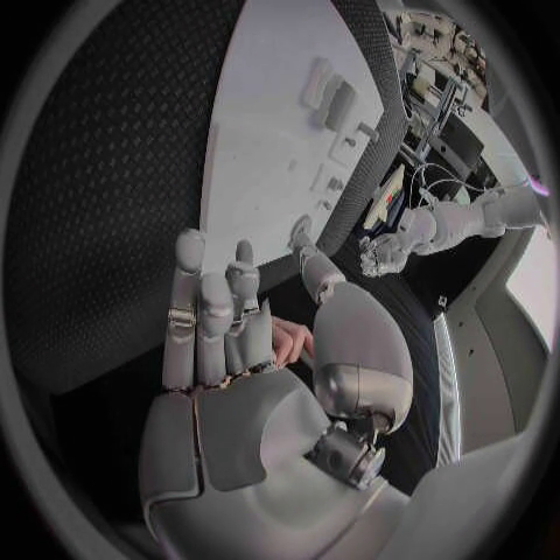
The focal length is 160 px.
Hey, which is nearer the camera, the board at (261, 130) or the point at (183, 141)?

point at (183, 141)

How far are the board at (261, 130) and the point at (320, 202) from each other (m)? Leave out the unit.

0.235

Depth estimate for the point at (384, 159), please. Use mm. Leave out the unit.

435

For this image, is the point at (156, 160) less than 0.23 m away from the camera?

yes

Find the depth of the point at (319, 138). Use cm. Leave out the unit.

21.0

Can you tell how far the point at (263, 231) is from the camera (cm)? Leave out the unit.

28.3

